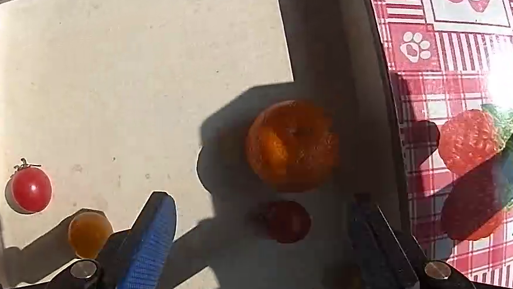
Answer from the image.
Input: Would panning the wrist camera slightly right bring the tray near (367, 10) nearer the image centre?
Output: yes
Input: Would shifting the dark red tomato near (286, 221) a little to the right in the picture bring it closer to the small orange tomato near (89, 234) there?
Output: no
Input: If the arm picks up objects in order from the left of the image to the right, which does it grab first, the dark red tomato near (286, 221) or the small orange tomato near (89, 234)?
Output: the small orange tomato
